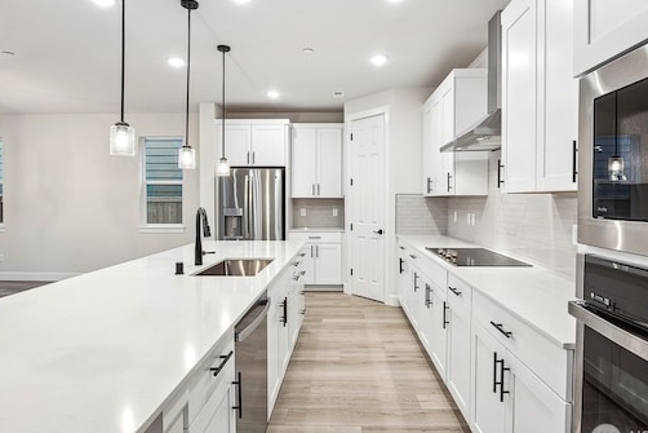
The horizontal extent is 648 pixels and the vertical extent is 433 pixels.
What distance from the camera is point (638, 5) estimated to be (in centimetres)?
87

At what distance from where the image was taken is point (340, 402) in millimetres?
2666

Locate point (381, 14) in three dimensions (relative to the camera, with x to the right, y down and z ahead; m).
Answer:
(0.44, -1.52, 2.86)

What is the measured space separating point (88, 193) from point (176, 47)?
421 cm

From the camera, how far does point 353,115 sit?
5447 millimetres

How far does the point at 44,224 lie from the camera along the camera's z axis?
6.73 m

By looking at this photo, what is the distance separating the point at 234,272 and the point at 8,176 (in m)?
6.02

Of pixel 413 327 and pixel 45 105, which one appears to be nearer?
pixel 413 327

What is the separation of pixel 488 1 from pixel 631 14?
2.05m

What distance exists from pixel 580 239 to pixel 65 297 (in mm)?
2058

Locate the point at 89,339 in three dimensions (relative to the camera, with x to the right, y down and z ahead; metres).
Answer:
(-0.75, 0.39, 1.28)

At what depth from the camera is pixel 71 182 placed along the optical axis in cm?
669

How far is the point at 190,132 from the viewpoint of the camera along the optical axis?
259 inches

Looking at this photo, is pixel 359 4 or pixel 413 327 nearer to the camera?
pixel 359 4

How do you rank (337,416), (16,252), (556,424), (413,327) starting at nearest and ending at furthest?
(556,424) → (337,416) → (413,327) → (16,252)

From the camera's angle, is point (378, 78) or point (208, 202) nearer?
point (378, 78)

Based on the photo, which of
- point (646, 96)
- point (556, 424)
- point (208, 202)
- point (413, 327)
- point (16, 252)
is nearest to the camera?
point (646, 96)

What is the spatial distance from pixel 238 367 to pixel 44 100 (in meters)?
5.96

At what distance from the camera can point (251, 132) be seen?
5.65m

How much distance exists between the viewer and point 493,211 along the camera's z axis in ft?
11.1

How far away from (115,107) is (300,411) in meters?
5.71

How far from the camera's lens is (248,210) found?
18.1 ft

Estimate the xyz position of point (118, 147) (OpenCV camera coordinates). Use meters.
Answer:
(-1.19, -0.40, 2.27)
